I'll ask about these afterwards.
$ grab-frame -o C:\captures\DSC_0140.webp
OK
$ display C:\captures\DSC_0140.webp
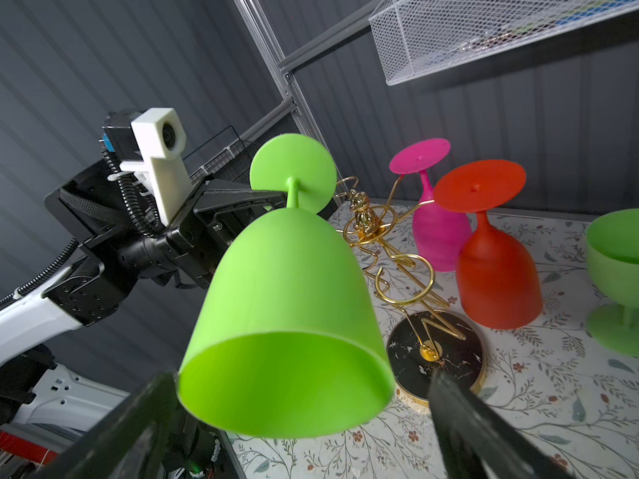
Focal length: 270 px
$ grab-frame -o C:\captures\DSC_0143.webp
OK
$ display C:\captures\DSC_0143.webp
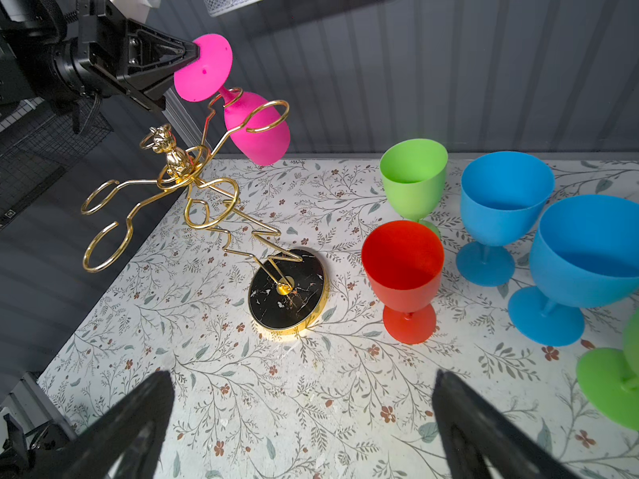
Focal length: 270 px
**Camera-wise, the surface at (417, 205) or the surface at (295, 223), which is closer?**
The surface at (417, 205)

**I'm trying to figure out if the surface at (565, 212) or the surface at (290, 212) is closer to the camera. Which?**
The surface at (565, 212)

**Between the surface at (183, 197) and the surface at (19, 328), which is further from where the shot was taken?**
The surface at (183, 197)

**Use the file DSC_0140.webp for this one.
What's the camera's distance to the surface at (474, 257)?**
30.6 cm

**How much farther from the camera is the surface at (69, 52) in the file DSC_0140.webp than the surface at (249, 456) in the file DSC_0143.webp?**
14.7 cm

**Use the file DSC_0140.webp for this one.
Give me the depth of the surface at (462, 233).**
39.8 cm

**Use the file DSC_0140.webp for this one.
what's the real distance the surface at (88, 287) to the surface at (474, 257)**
41.2 cm

